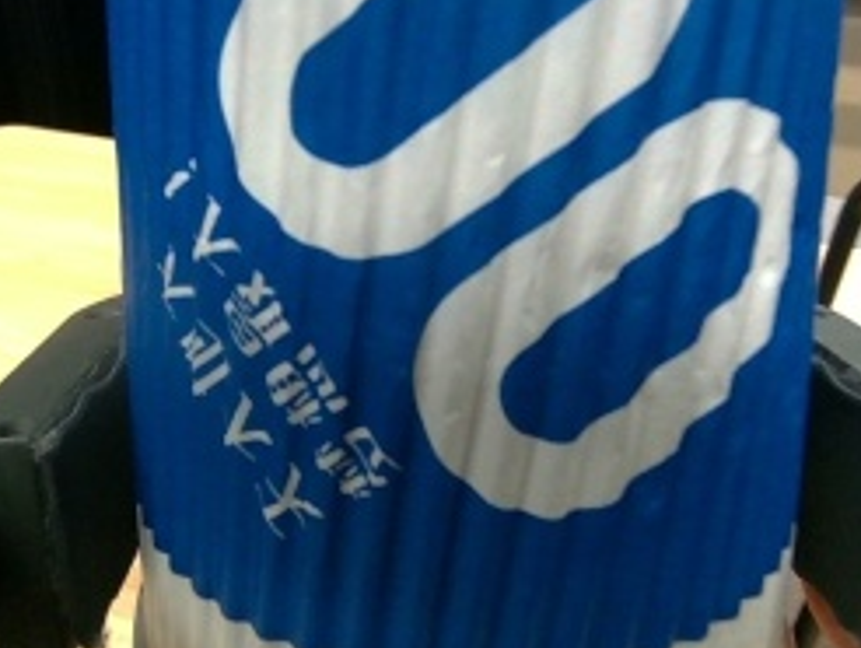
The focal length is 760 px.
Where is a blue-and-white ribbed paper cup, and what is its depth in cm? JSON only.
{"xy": [474, 78], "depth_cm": 4.7}
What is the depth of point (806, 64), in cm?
5.2
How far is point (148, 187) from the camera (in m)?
0.057
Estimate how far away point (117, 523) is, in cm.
7.7
